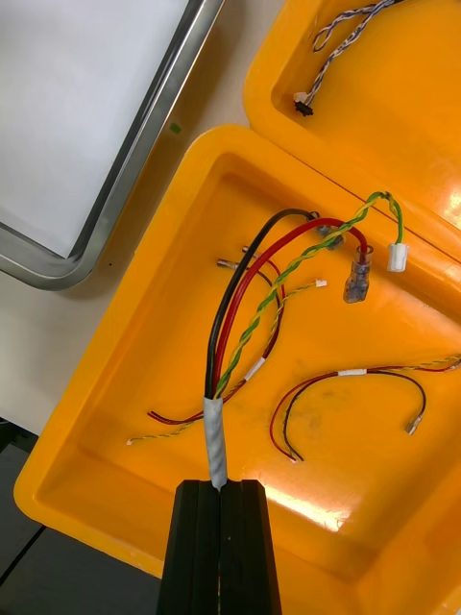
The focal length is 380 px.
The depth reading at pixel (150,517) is 31.3 cm.
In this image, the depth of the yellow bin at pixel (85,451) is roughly 33.4 cm.
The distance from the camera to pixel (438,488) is 33.7 cm.
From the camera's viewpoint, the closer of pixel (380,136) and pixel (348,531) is pixel (380,136).
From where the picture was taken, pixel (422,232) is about 22.0 cm away.
